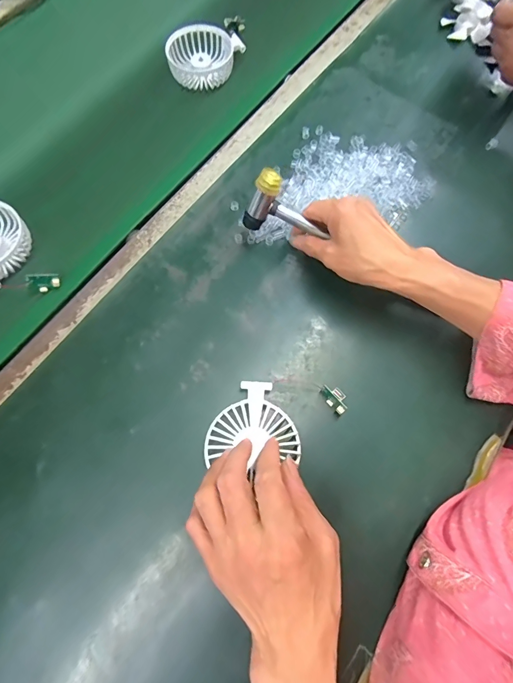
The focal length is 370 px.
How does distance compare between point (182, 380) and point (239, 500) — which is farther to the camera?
point (182, 380)

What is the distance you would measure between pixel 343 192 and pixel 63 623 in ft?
1.62

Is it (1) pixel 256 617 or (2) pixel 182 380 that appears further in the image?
(2) pixel 182 380

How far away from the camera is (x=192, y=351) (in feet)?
1.23

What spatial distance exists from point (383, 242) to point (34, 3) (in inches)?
26.30

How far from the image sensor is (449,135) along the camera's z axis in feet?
1.54

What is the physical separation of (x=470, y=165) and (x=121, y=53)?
639 millimetres

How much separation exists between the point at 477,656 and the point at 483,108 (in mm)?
603

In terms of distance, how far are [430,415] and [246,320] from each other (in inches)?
8.13

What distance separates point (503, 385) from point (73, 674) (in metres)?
0.45

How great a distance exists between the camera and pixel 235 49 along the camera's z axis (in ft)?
1.61

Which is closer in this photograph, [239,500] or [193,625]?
[239,500]

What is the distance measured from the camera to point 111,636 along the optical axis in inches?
11.66

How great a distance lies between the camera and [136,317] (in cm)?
38.0

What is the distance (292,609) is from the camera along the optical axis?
22.8 cm

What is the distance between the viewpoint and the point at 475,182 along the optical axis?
1.462ft

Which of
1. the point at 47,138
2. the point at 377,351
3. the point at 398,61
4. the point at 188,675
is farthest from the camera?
the point at 47,138

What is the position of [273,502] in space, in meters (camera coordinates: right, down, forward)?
(0.012, 0.107, 0.243)

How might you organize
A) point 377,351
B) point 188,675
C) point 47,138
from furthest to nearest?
point 47,138 → point 377,351 → point 188,675

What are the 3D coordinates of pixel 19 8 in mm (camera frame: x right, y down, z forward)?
(-361, -508, 556)

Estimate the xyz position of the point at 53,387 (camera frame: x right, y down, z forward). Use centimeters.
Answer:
(-20.0, 4.5, 35.9)

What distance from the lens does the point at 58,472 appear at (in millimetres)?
334

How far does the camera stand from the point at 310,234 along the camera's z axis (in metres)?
0.38
